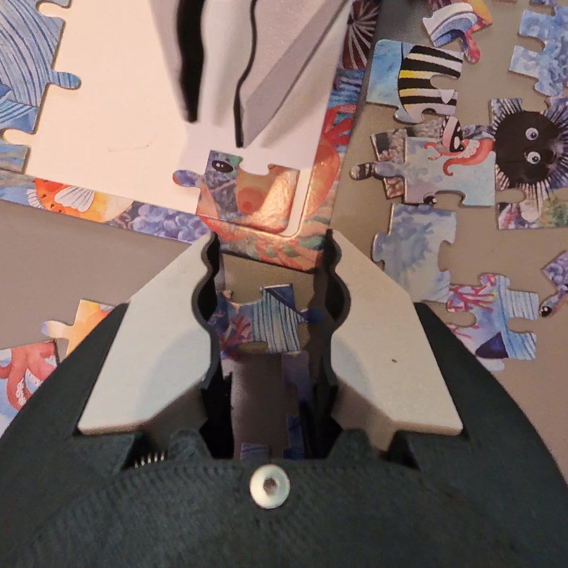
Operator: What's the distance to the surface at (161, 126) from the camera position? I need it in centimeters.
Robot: About 15.4 centimeters.
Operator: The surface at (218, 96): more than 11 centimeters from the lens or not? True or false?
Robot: true
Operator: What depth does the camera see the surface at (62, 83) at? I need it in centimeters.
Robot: The depth is 15.0 centimeters.
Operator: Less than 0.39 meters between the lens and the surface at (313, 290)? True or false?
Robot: true
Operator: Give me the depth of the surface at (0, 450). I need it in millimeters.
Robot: About 57 millimeters from the camera.
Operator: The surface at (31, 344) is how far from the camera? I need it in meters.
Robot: 0.153 meters, roughly.
